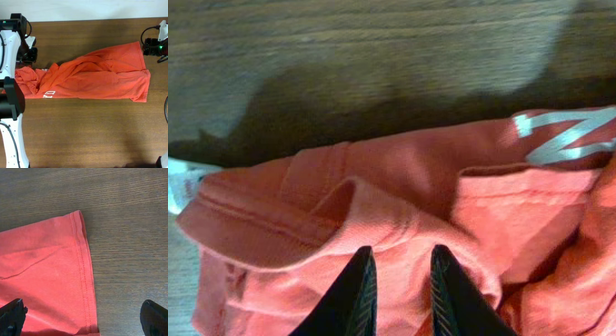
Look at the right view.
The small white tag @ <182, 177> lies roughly 12 centimeters from the fingertips.
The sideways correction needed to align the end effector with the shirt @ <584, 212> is 7 centimeters to the right.
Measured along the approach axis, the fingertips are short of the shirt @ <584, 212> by 5 centimeters.
